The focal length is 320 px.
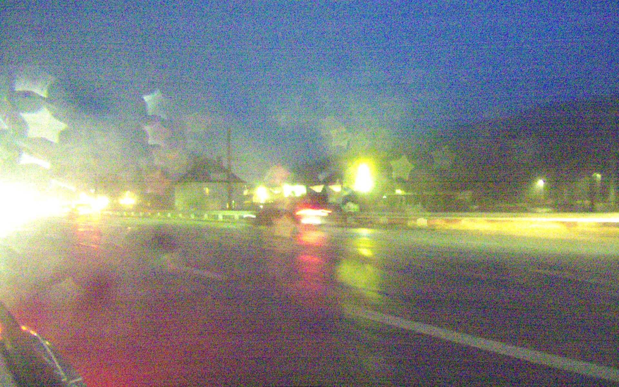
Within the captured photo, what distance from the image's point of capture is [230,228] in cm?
1782

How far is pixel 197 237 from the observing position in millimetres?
13066

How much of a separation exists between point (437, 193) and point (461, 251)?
47.8 m

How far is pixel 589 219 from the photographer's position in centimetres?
1160

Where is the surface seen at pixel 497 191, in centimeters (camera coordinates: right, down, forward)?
(3631, -24, 6069)

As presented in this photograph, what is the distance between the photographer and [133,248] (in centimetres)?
1041

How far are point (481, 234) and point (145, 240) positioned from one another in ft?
42.8

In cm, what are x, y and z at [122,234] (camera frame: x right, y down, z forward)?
(-843, 191, 1490)

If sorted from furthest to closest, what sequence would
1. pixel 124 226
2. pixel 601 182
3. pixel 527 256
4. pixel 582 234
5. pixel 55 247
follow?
1. pixel 601 182
2. pixel 124 226
3. pixel 582 234
4. pixel 55 247
5. pixel 527 256

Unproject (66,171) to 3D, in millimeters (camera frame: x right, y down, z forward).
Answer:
(-33108, -2845, 44754)

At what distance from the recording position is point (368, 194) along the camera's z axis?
5495 centimetres

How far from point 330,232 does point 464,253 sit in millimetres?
6752

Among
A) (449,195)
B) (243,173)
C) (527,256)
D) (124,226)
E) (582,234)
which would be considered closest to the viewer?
(527,256)

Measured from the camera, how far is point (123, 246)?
10769 mm

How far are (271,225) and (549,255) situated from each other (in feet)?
37.3

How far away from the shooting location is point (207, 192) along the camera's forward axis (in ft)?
250

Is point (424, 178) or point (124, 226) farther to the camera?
point (424, 178)

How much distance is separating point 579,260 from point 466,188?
48.2 metres

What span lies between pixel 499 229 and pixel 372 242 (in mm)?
6474

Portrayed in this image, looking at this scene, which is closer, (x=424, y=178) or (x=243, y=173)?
(x=243, y=173)

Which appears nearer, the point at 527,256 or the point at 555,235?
the point at 527,256

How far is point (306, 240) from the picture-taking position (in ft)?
38.2

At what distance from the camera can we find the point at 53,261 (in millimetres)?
8128
